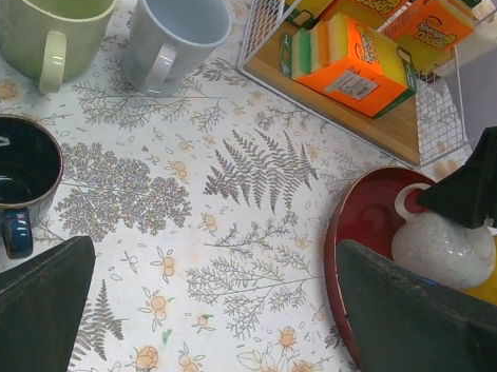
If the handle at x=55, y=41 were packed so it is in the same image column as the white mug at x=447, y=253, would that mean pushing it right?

yes

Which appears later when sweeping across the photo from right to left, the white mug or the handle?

the handle

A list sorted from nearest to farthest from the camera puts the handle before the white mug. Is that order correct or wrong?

correct

